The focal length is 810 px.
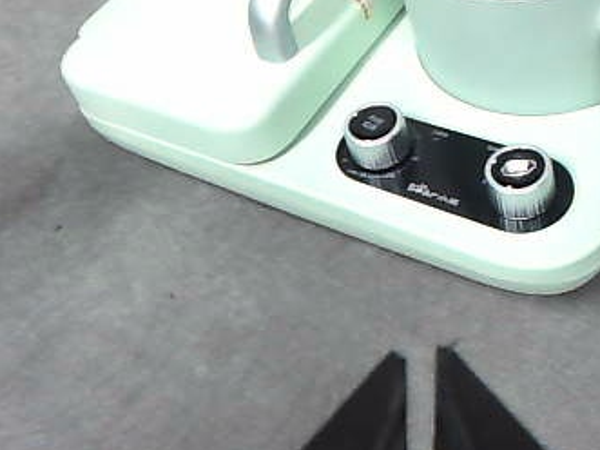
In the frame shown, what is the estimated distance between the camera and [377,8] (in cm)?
48.7

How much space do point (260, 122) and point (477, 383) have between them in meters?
0.35

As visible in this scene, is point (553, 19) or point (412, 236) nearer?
point (553, 19)

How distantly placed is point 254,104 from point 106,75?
0.11 meters

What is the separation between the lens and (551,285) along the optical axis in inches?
14.89

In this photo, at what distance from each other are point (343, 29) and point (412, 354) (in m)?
0.19

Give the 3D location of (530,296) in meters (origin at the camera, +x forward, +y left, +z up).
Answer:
(0.423, -0.121, -0.038)

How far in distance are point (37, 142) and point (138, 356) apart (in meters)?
0.22

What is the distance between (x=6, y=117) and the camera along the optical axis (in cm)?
65.5

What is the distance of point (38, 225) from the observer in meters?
0.57

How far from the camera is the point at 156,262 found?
51.9 cm

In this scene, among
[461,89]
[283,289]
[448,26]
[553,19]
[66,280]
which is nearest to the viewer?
[553,19]

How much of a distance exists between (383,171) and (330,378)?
11.1cm

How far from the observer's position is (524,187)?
0.38m

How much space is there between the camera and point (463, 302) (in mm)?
435

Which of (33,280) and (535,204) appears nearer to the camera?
(535,204)

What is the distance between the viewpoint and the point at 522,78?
403mm

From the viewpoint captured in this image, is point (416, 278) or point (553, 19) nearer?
point (553, 19)

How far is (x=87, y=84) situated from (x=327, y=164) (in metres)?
0.16

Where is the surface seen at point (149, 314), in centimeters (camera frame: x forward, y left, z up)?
(49.5, 8.6, -5.2)

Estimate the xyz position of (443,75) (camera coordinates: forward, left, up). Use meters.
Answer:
(0.443, -0.079, 0.083)

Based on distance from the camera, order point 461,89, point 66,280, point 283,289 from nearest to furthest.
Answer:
point 461,89, point 283,289, point 66,280

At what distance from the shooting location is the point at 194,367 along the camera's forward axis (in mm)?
463
